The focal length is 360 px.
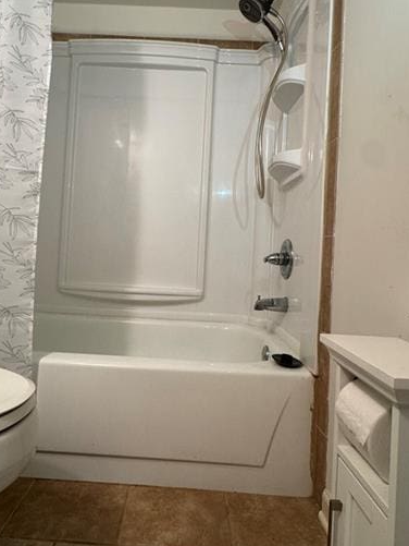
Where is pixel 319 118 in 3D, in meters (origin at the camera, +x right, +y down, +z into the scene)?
(0.37, -0.51, 1.17)

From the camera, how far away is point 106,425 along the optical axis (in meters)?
1.12

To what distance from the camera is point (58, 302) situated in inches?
72.3

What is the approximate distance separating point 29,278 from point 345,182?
0.91m

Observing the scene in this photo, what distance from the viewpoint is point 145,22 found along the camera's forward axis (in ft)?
5.72

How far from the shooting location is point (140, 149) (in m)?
1.79

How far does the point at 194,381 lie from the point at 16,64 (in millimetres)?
1051

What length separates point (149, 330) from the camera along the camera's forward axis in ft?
6.00

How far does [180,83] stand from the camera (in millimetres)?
1773

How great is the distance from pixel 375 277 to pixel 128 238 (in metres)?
1.27

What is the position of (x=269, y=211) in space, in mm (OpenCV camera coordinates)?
(315, -309, 1796)

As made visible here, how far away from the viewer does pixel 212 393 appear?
1128mm

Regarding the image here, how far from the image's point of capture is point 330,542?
25.5 inches

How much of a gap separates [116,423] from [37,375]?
0.28m

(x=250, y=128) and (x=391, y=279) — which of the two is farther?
(x=250, y=128)

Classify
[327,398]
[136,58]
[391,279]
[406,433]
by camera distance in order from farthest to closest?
[136,58] > [327,398] > [391,279] > [406,433]

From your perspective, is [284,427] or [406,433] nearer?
[406,433]

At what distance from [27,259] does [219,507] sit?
2.92 feet

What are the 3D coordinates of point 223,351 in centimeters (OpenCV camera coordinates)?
(9, 37, 181)

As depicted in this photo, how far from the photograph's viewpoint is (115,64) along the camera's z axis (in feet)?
5.71

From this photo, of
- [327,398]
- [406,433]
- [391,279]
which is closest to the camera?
[406,433]

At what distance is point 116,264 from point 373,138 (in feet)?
4.35

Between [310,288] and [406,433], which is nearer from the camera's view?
[406,433]
